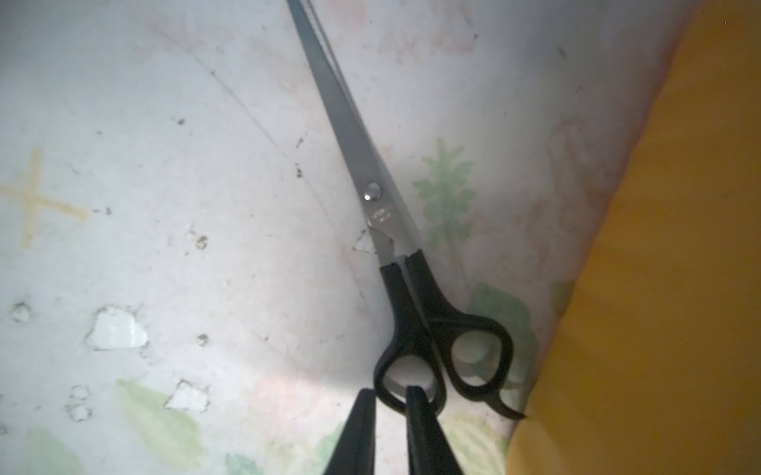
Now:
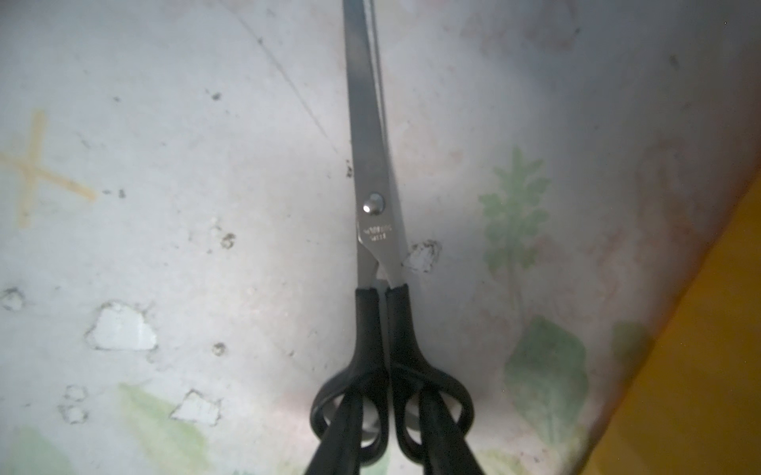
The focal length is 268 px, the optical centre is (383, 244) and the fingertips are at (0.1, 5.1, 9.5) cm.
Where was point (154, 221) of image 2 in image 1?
[137, 232]
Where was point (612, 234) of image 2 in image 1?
[535, 203]
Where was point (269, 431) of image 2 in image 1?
[254, 412]
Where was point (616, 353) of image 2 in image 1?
[557, 310]
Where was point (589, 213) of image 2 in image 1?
[511, 188]
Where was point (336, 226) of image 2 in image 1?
[293, 220]
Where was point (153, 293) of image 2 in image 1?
[142, 295]
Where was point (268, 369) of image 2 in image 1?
[247, 354]
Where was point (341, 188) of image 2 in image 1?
[294, 187]
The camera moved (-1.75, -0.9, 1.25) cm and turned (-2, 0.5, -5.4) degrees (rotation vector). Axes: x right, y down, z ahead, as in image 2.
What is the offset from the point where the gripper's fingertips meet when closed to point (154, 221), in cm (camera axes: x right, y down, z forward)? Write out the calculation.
Match in image 1: (137, 232)
Lens distortion: small
Without the rotation = (137, 232) rotated by (2, -0.5, 5.4) degrees = (134, 199)
Shift in y = 199 - 221 = -22 px
Pixels from centre = 199 - 244 = -45 px
Depth = (focal length * move down - pixels from centre * move ahead) / shift = (268 * (-0.9) - (-45) * 1.25) / (-22) = (-241.2 - (-56.25)) / (-22) = -184.95 / (-22) = 8.4 cm
Right of the camera = (x - centre x) * depth / focal length = (154 - 383) * 8.4 / 268 = -7.2 cm
Down from the camera = (y - centre y) * depth / focal length = (221 - 244) * 8.4 / 268 = -0.7 cm
From the fingertips = (right, down, depth) - fingertips = (-7.2, -0.7, 8.4) - (0.1, 5.1, 9.5) = (-7.3, -5.8, -1.1) cm
Between the fingers? no
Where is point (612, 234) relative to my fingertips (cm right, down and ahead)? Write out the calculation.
Match in image 1: (535, 203)
Lens distortion: small
Without the rotation = (535, 203) rotated by (2, -0.5, 5.4) degrees = (536, 208)
Shift in x = 536 - 612 = -76 px
Pixels from centre = 536 - 383 = 153 px
Depth = (focal length * move right - pixels from centre * move ahead) / shift = (268 * (-1.75) - 153 * 1.25) / (-76) = (-469 - 191.25) / (-76) = -660.25 / (-76) = 8.7 cm
Right of the camera = (x - centre x) * depth / focal length = (612 - 383) * 8.7 / 268 = 7.4 cm
Down from the camera = (y - centre y) * depth / focal length = (234 - 244) * 8.7 / 268 = -0.3 cm
From the fingertips = (right, down, depth) - fingertips = (7.4, -0.3, 8.7) - (0.1, 5.1, 9.5) = (7.3, -5.4, -0.8) cm
Between the fingers? no
